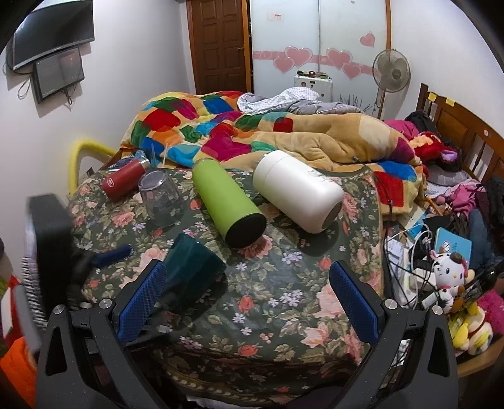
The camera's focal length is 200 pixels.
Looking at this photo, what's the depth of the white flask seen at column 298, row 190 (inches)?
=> approx. 10.0 in
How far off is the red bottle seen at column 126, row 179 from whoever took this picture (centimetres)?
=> approx. 36.8 cm
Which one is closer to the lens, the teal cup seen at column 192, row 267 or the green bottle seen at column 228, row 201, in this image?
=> the teal cup
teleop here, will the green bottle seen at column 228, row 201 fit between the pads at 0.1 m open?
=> yep
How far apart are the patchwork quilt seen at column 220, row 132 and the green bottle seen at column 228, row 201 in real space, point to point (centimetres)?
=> approx. 48.6 cm
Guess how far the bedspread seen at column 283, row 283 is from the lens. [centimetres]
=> approx. 24.0 cm
